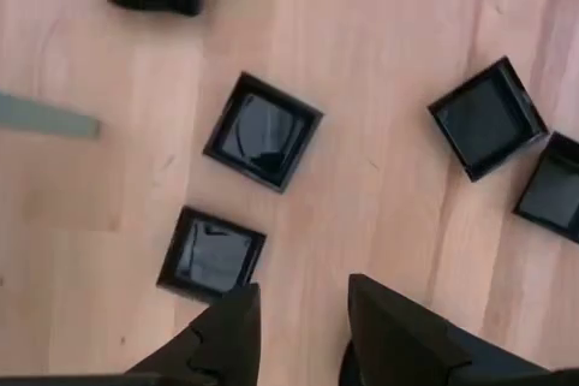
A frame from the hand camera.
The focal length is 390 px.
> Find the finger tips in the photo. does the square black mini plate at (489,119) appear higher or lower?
In the photo, the square black mini plate at (489,119) appears higher than the finger tips.
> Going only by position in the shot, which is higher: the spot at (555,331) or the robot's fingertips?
The robot's fingertips are higher in the shot.
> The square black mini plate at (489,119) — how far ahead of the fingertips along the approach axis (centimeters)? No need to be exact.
17 centimeters in the pointing direction.
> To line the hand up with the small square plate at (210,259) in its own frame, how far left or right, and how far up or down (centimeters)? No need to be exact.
The sideways and vertical offset from the gripper's axis to the small square plate at (210,259) is 5 centimeters to the left and 6 centimeters down.
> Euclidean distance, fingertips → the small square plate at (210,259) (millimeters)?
Estimated at 173 millimeters.
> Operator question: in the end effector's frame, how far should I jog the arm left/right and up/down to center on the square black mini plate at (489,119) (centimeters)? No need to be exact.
In the gripper's frame, pointing the fingers straight at the square black mini plate at (489,119) calls for a shift of 14 centimeters to the right and 3 centimeters up.
